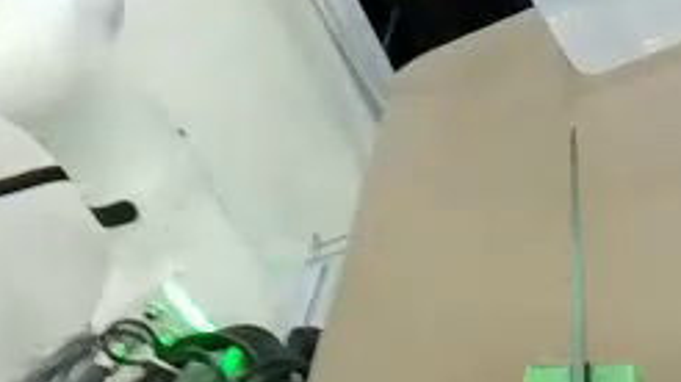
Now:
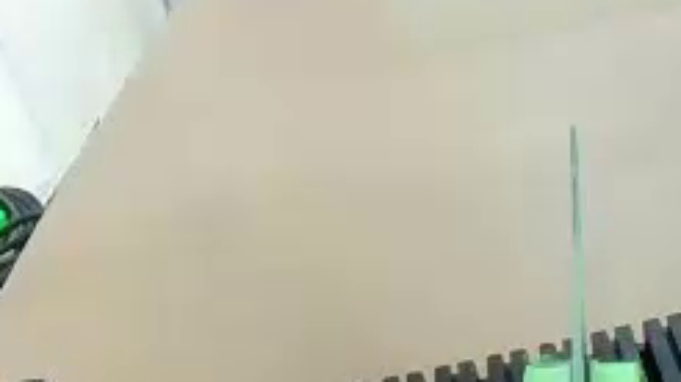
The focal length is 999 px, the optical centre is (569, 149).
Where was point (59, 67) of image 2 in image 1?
[253, 148]
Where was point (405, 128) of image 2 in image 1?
[644, 291]
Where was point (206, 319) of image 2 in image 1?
out of view
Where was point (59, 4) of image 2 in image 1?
[243, 87]
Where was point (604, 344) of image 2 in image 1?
out of view
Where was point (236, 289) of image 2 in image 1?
out of view
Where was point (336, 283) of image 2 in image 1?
out of view
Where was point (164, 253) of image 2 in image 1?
out of view
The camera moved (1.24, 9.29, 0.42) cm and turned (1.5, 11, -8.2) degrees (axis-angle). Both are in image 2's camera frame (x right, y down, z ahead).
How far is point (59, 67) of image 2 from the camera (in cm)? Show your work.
Match in image 1: (253, 148)
Lens distortion: too large to triangulate
Depth ~ 184.1 cm
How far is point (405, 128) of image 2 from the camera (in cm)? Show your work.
Match in image 1: (644, 291)
Lens distortion: small
With the camera's turn undone = (644, 291) rotated by (-1.5, -11, 8.2) degrees = (429, 314)
Parallax in y = 314 - 128 = 186 px
Pixels from centre = 314 - 149 = 165 px
Depth = (focal length * move down - pixels from centre * move ahead) / parallax = (999 * 9.29 - 165 * 0.42) / 186 = (9280.71 - 69.3) / 186 = 9211.41 / 186 = 49.5 cm
